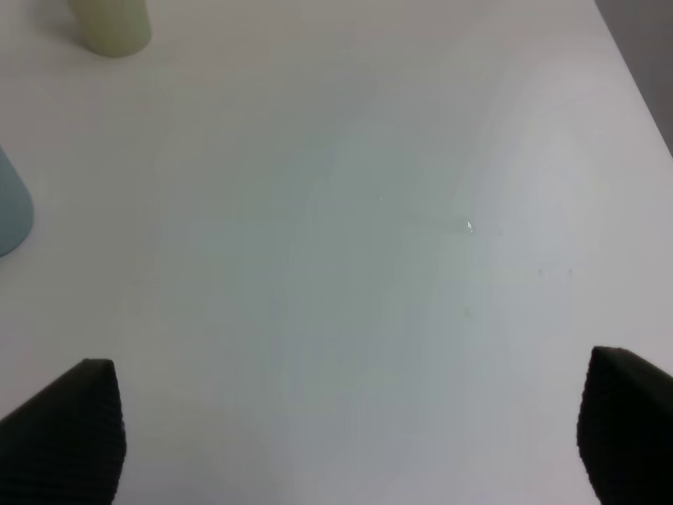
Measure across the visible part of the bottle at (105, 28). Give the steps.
Actual span ≈ 5.3 cm
Edge pixels: (81, 28), (149, 28)
Apparent span = 149 − 81 = 68 px
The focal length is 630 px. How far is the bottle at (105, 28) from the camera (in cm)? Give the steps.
Distance from the camera = focal length × actual span / apparent span = 630 × 5.3 / 68 = 49.1 cm
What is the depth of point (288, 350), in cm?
37.5
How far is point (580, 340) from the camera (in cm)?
37.5
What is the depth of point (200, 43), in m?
0.56
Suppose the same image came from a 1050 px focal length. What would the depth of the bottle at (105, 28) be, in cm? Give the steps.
Distance from the camera = focal length × actual span / apparent span = 1050 × 5.3 / 68 = 81.8 cm
